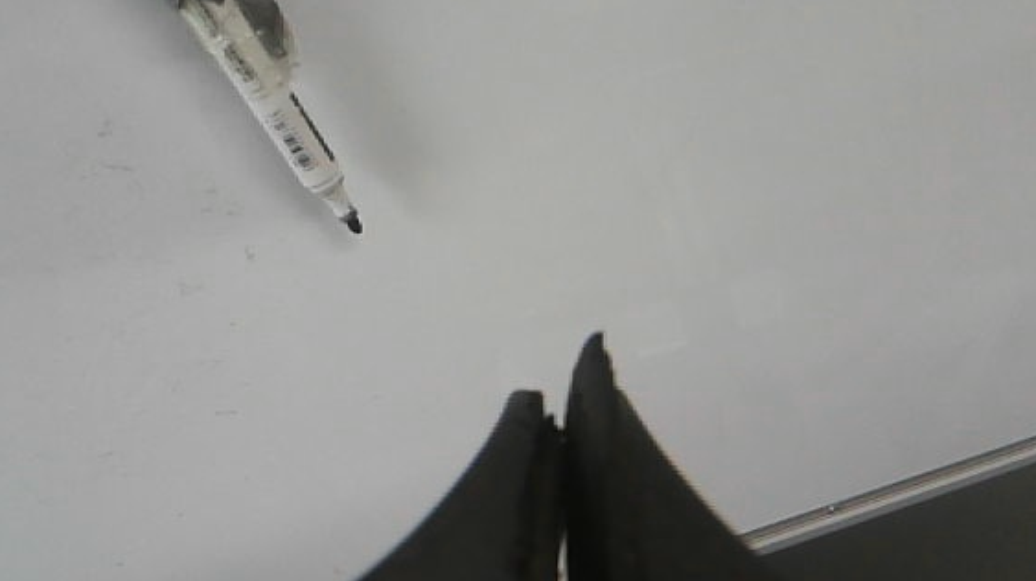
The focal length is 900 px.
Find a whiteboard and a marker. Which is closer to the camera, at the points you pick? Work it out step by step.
Whiteboard: pixel (795, 122), depth ≈ 38.1 cm
Marker: pixel (230, 13), depth ≈ 28.7 cm
Depths: 28.7 < 38.1
Closer: marker
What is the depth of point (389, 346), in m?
0.38
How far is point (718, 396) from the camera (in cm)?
43.1
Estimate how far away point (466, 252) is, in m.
0.37
